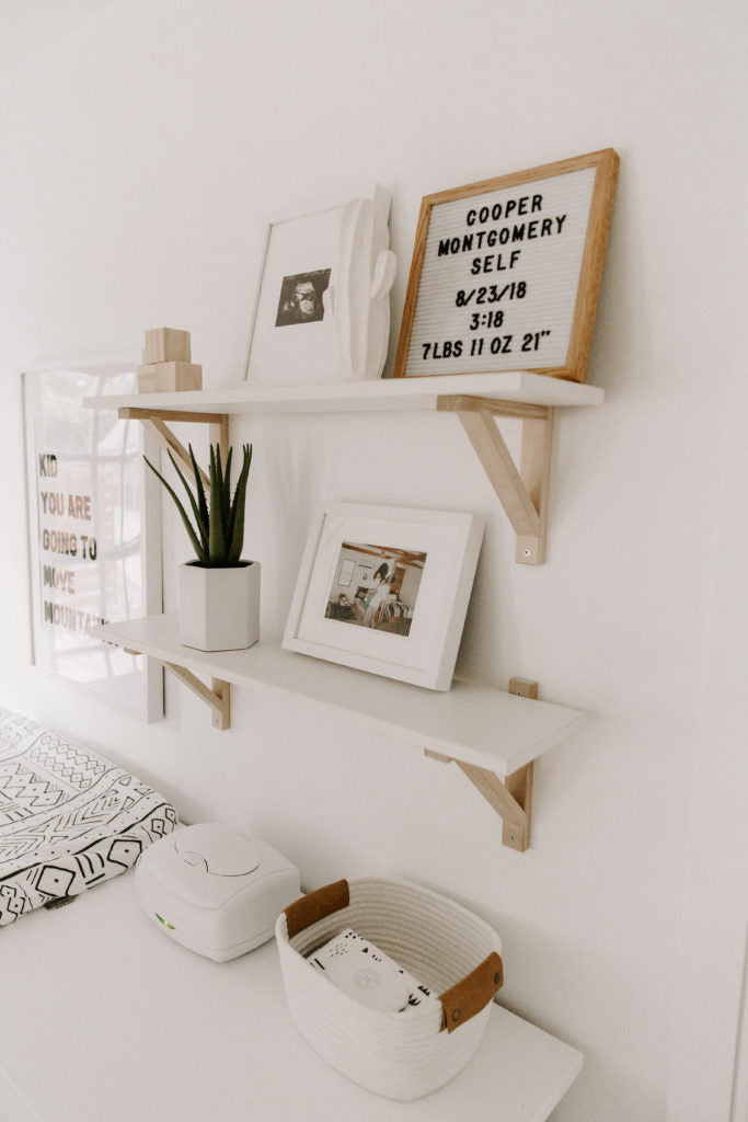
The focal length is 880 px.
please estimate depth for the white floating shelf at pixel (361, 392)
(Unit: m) 0.954m.
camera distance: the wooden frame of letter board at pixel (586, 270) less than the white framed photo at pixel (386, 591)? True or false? True.
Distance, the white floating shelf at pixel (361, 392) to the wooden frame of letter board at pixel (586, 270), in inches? 11.0in.
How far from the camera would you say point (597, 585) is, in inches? 40.6in.
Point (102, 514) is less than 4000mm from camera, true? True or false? True.
